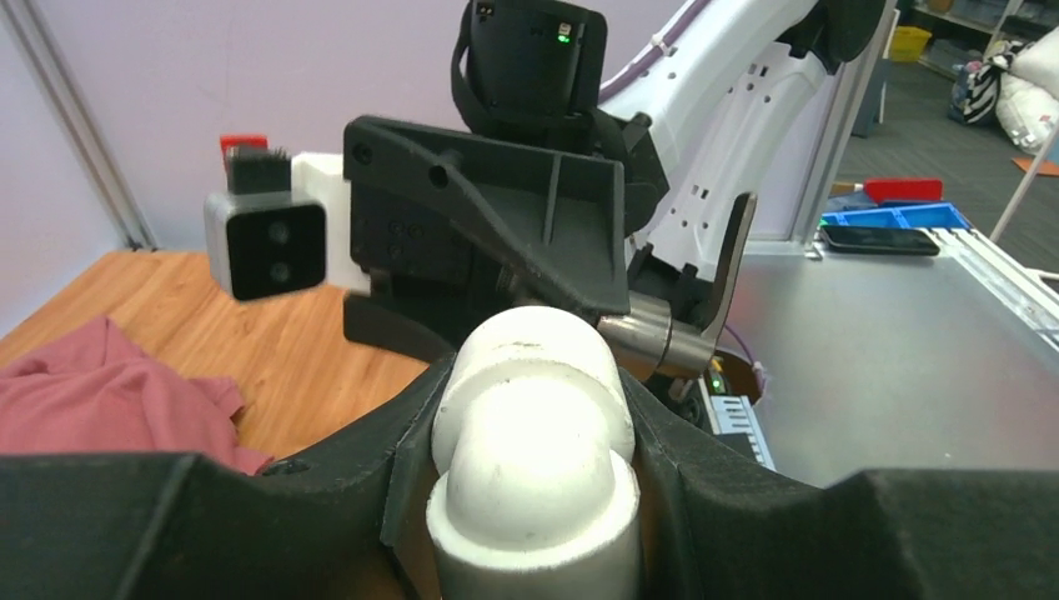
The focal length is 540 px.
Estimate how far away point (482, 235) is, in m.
0.167
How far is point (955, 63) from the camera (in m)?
4.063
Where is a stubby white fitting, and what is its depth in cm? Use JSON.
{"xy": [535, 496], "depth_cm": 7.1}
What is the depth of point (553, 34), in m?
0.242
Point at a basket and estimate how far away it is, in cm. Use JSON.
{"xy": [909, 36], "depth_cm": 439.6}
